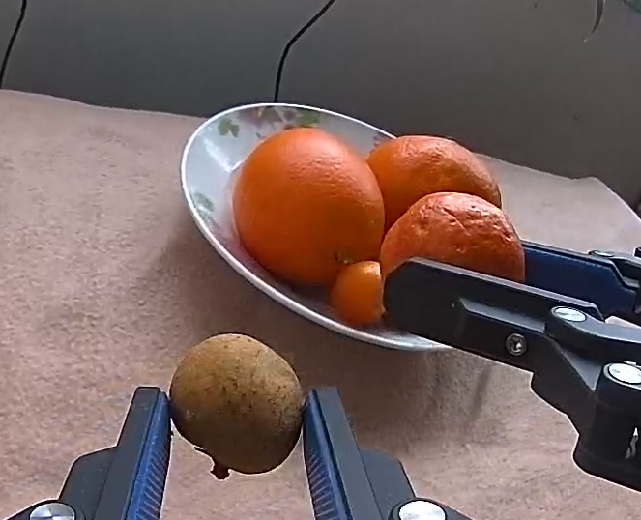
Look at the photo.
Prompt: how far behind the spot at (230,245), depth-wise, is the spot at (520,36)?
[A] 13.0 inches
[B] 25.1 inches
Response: [A] 13.0 inches

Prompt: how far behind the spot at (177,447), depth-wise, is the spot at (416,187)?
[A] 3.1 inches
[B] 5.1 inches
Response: [A] 3.1 inches

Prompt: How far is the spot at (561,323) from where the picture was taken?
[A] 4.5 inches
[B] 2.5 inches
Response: [A] 4.5 inches

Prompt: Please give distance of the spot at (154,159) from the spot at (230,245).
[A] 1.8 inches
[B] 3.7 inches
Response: [B] 3.7 inches

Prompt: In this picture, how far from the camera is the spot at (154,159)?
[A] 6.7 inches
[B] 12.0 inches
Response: [B] 12.0 inches

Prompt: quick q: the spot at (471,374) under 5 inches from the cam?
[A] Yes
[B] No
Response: [B] No

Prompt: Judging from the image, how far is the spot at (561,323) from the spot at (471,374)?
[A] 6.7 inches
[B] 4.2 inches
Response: [A] 6.7 inches

